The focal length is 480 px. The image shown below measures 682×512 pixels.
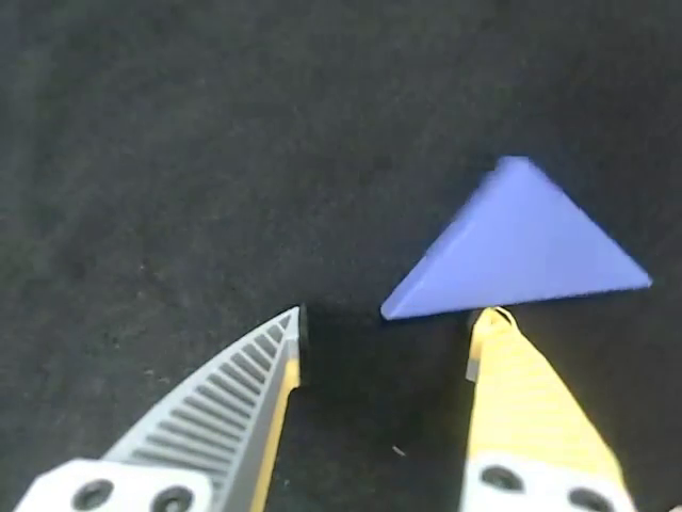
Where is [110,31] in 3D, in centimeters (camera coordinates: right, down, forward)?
(-4.6, -4.6, 10.2)

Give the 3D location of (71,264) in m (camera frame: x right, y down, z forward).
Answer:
(-0.059, 0.003, 0.112)

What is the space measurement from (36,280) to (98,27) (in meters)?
0.06

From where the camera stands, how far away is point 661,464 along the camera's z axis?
0.14 m

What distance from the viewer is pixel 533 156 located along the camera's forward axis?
11.6 centimetres

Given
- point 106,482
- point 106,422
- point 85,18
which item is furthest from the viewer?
point 106,422

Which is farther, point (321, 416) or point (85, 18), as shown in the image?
point (321, 416)

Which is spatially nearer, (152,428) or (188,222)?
(152,428)

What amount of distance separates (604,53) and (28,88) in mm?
128

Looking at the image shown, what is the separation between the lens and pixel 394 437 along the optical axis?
5.19 inches

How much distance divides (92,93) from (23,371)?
68mm

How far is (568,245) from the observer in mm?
116

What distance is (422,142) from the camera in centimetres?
11.3

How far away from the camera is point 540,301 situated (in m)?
0.13

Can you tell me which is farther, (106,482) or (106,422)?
(106,422)

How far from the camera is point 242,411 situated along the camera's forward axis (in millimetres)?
91

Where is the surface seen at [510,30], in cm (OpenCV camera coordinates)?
(4.1, -4.9, 10.9)

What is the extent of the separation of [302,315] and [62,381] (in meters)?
0.06

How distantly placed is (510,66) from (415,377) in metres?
0.08

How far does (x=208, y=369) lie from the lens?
10.0 cm

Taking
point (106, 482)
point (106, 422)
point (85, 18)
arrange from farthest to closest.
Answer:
point (106, 422) > point (85, 18) > point (106, 482)

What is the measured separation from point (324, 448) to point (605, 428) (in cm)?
8.0

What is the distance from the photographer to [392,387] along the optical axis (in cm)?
12.8
